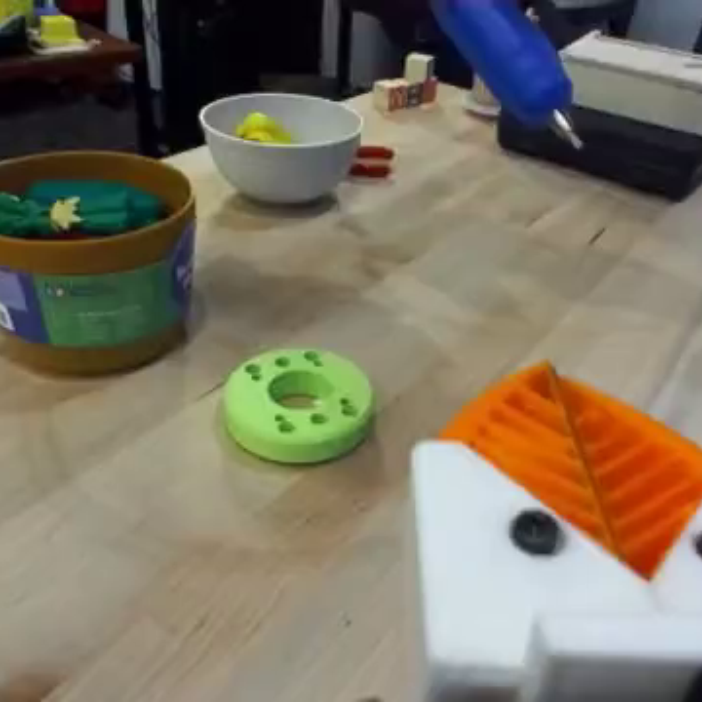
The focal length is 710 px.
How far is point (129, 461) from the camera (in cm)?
39.1
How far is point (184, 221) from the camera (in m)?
0.423
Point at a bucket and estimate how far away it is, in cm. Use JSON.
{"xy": [86, 299], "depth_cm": 40.4}
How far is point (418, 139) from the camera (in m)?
0.860
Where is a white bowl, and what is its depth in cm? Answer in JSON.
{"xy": [287, 174], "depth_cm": 62.1}
